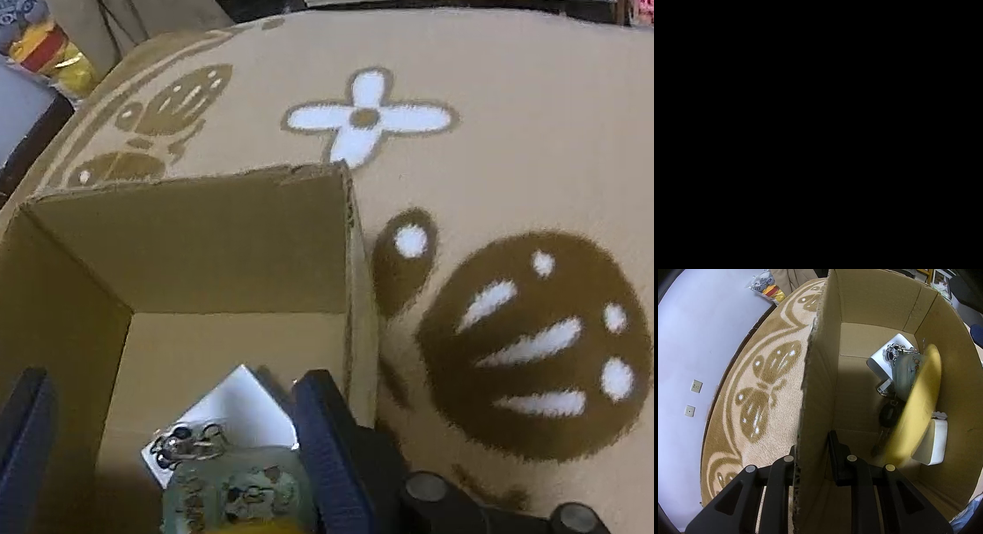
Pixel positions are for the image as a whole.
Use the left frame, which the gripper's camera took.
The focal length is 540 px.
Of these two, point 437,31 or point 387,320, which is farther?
point 437,31

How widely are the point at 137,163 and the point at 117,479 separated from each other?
9.82 inches

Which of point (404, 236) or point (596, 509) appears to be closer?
point (596, 509)

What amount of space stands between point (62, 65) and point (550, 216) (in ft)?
3.462

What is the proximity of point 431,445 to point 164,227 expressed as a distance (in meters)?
0.150

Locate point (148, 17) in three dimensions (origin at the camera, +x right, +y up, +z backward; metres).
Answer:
(-0.347, 0.516, -0.998)

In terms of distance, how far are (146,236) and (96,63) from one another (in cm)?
96.4

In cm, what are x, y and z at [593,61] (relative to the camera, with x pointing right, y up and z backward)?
(19.6, 13.4, -33.0)

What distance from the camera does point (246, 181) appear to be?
7.41 inches

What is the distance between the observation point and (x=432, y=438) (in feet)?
0.766

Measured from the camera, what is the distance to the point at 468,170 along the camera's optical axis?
302mm

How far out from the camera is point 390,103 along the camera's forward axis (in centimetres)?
34.9

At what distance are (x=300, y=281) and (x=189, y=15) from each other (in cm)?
94.1

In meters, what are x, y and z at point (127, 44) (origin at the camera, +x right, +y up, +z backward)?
(-0.398, 0.466, -1.011)

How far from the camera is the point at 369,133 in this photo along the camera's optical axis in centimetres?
33.7

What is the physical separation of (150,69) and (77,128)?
0.306ft

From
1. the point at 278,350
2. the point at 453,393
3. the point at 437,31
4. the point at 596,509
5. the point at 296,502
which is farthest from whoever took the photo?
the point at 437,31

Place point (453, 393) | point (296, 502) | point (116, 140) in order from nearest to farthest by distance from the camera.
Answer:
1. point (296, 502)
2. point (453, 393)
3. point (116, 140)

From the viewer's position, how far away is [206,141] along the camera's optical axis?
1.240 feet

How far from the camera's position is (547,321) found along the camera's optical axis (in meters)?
0.246

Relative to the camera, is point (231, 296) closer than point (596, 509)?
No

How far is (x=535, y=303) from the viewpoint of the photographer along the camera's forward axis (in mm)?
252

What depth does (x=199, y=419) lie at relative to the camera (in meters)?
0.223
